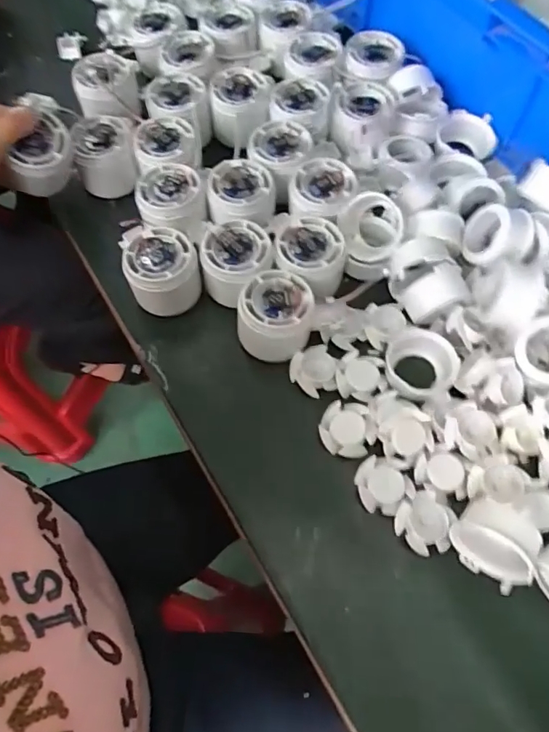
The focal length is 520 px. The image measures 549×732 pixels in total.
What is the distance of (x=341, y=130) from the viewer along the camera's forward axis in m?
0.481

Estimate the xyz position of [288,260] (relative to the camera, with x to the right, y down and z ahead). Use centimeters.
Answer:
(1.1, -8.3, 41.6)

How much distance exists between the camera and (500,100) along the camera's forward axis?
1.586 ft

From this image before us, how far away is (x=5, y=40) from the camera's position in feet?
1.953

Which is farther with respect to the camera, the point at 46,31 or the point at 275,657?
the point at 46,31

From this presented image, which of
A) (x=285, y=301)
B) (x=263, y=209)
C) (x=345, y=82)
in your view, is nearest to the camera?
(x=285, y=301)

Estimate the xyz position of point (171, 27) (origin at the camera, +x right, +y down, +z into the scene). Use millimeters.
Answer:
(-103, -336, 522)

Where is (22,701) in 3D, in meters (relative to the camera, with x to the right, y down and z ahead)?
(-0.102, 0.136, 0.207)

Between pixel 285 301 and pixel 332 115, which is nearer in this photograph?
pixel 285 301

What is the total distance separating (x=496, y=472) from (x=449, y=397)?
2.54 inches

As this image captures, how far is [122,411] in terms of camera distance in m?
1.241

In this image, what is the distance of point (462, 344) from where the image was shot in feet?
1.390

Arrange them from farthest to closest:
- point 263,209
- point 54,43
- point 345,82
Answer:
point 54,43, point 345,82, point 263,209

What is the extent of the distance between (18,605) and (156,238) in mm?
283

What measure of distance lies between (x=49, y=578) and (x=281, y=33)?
526 mm

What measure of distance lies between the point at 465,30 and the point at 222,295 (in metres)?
0.315

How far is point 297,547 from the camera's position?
1.373 ft

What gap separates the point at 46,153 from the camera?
0.432m

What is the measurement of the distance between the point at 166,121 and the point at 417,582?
446mm

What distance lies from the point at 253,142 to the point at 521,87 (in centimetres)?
23.5

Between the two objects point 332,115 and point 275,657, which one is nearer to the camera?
point 332,115

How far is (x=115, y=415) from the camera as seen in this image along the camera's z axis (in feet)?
4.085

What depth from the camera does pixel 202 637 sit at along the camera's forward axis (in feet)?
1.845
